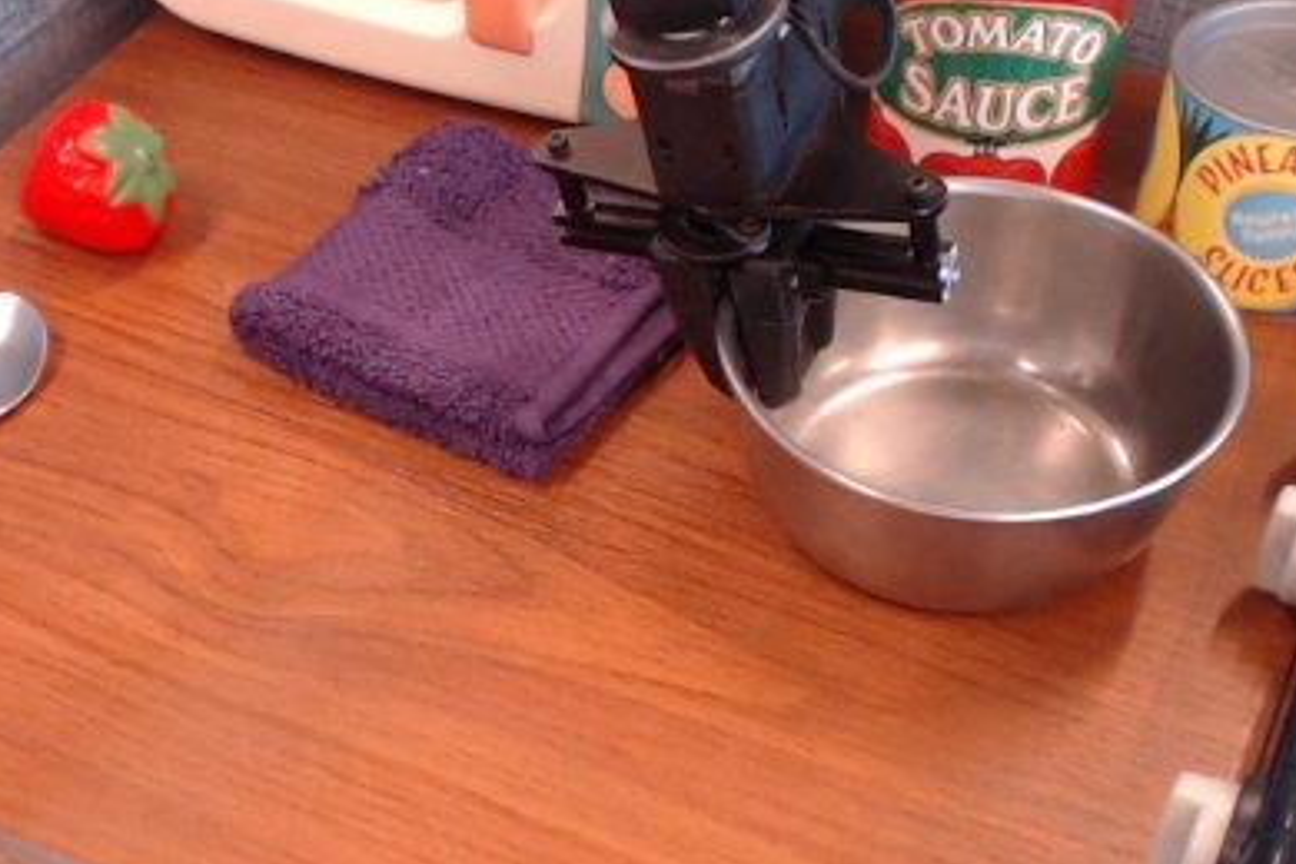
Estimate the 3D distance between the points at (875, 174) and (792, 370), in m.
0.06
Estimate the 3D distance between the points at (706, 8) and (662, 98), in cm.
2.8
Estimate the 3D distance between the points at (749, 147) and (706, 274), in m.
0.04
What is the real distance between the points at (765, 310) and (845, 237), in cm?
2.5
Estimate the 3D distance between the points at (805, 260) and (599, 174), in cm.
5.3
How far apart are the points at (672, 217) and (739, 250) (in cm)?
1.8
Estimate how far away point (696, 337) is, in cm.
49.5
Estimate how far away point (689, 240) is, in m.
0.48
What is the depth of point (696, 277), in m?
0.48
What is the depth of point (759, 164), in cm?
44.5
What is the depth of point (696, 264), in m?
0.47
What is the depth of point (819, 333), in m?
0.51
